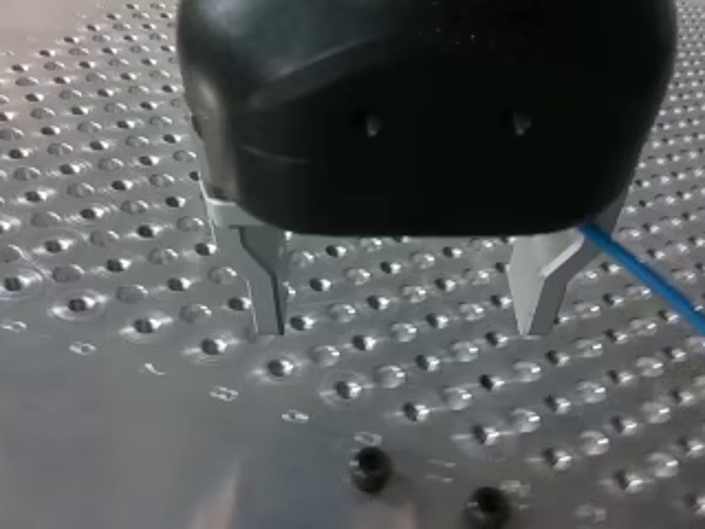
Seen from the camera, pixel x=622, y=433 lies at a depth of 19.3 cm.
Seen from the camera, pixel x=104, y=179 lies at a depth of 24.1 cm.
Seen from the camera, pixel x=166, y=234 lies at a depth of 22.4 cm.
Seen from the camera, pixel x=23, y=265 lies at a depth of 20.0 cm.
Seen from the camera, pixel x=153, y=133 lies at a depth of 27.2 cm.
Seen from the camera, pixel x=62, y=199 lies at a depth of 22.8 cm.
